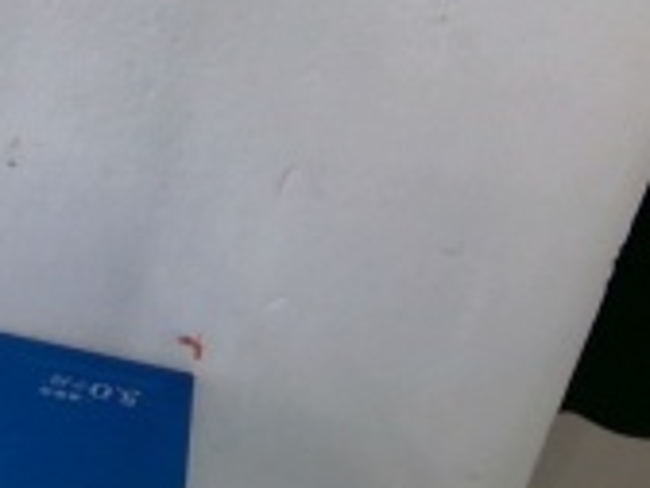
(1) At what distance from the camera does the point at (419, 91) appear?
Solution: Approximately 29.4 centimetres.
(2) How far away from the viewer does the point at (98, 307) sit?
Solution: Around 30.4 centimetres.
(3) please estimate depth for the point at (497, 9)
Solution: Roughly 29.0 centimetres from the viewpoint.
